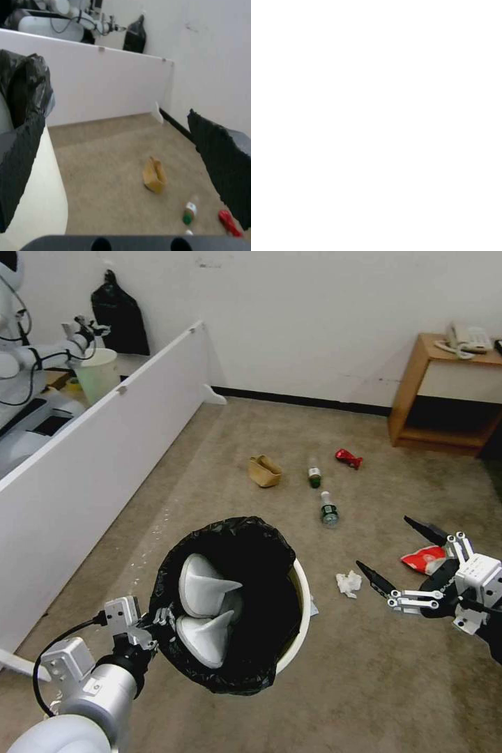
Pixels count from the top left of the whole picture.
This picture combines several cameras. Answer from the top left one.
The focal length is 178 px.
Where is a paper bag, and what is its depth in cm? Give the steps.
Location: (155, 174)
Edge pixels: (149, 188), (161, 164)
Apparent size = sqrt((161 - 149)^2 + (188 - 164)^2) = 27 px
Real size ≈ 15.2 cm
Distance from the camera = focal length * real size / apparent size = 178 * 15.2 / 27 = 100.2 cm
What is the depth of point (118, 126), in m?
1.37
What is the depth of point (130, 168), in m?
1.06
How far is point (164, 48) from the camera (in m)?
1.73
